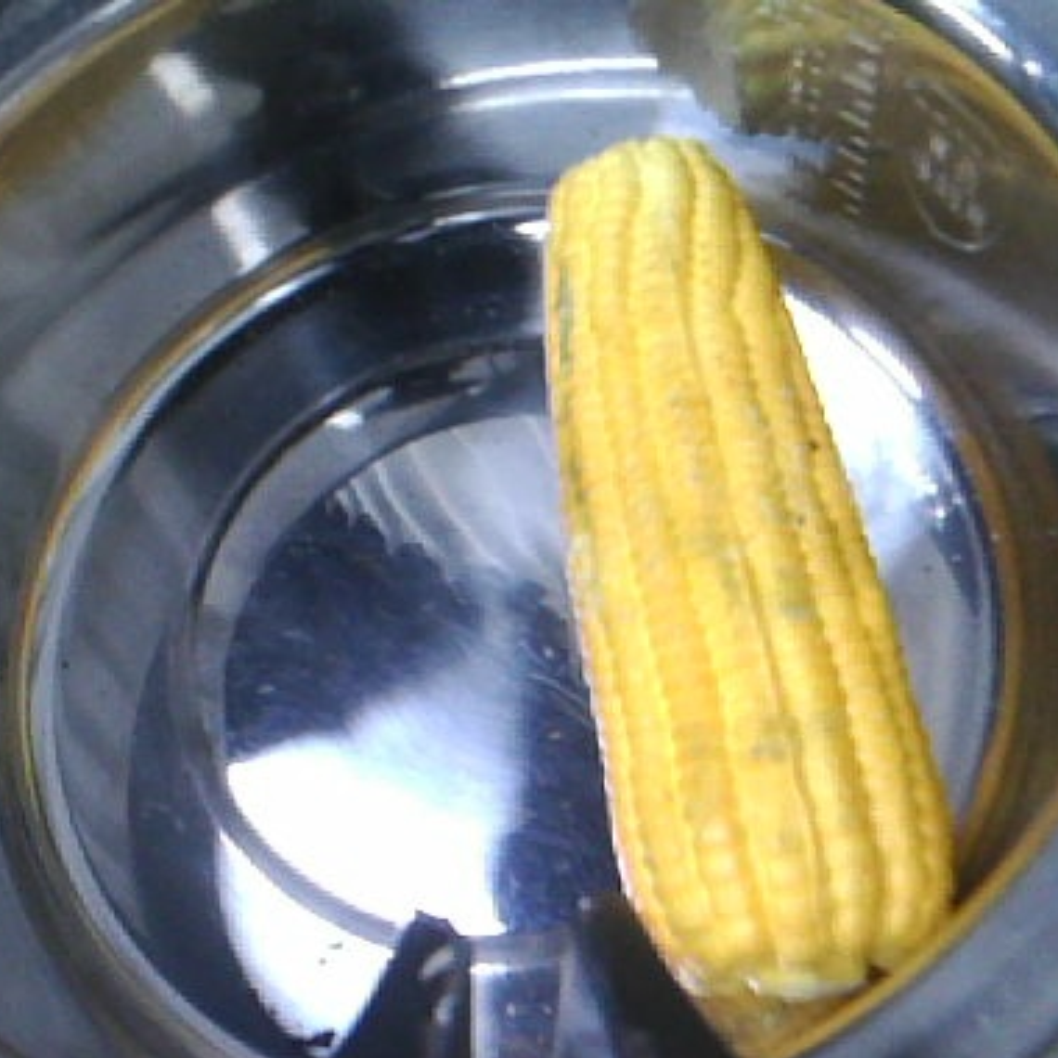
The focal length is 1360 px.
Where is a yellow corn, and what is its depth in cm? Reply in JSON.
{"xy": [780, 819], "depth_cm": 17.3}
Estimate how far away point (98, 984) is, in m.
0.24
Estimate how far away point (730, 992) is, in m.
0.17
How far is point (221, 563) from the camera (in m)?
0.29
